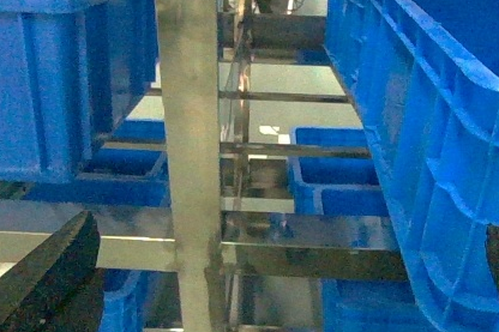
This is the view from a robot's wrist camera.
is the ribbed blue crate seen at <493, 108> left of the jaws
Write 1 for yes and 0 for no.
Answer:
0
How deep is the ribbed blue crate seen at <493, 108> relative to the fingertips, in the gripper's pointing direction, in centimeters?
Answer:
13.3
